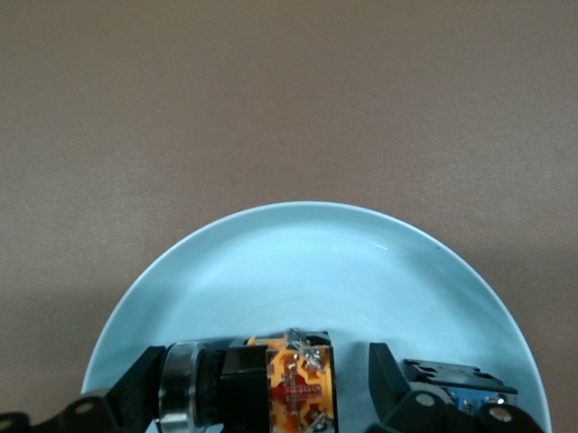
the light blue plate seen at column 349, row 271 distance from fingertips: 5 cm.
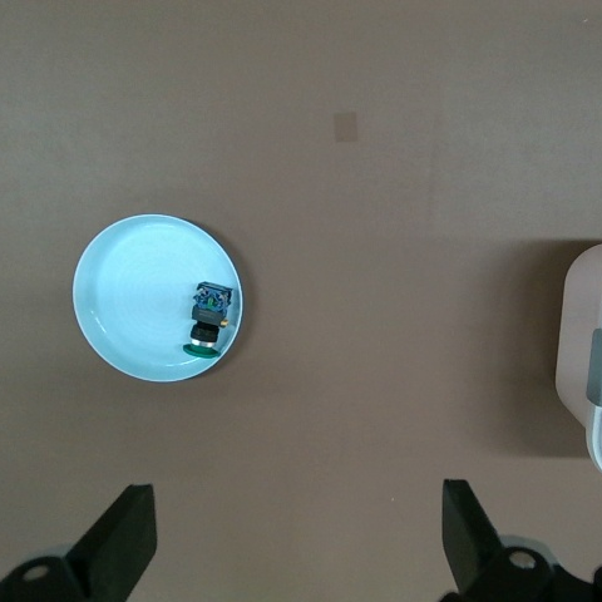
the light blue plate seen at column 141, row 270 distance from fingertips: 43 cm.
